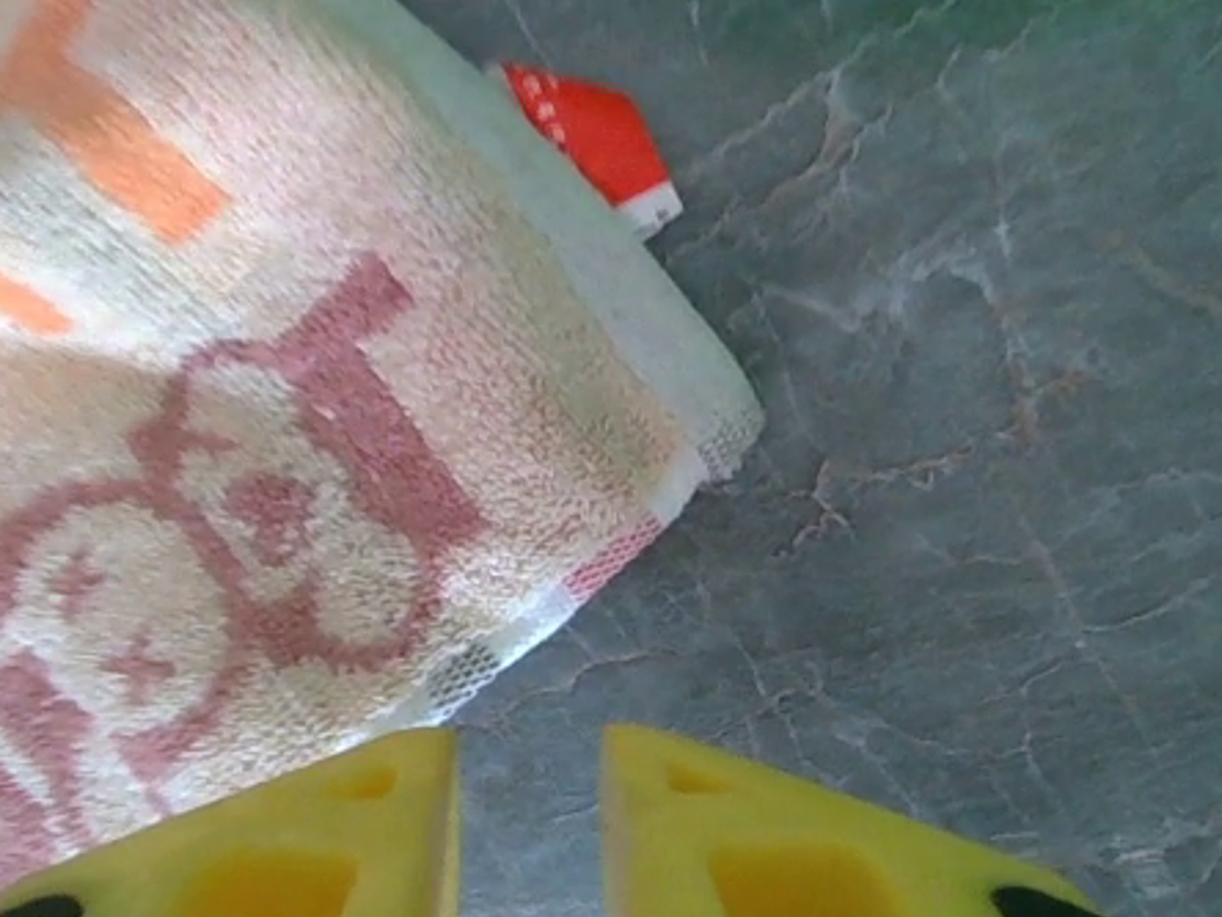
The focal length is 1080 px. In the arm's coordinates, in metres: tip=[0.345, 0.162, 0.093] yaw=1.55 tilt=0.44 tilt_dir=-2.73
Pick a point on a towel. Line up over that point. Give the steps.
Towel: pixel (158, 381)
Where the gripper would land: (612, 595)
Offset right in the picture ≈ -0.064 m
Offset up in the picture ≈ 0.031 m
Picture right, in the arm's axes = (cos(yaw), sin(yaw)) = (cos(1.55), sin(1.55)) = (0.021, 1.000)
Picture up, in the arm's axes = (-sin(yaw), cos(yaw)) = (-1.000, 0.021)
Move = offset right × picture right + offset up × picture up = -0.064 × (0.021, 1.000) + 0.031 × (-1.000, 0.021) = (-0.032, -0.063) m
Goal = tip + move = (0.345, 0.162) + (-0.032, -0.063) = (0.313, 0.099) m
Distance to move = √((-0.032)² + (-0.063)²) = 0.071 m
Lined up before the move (within 0.02 m)? 0.071 ≥ 0.02, so no
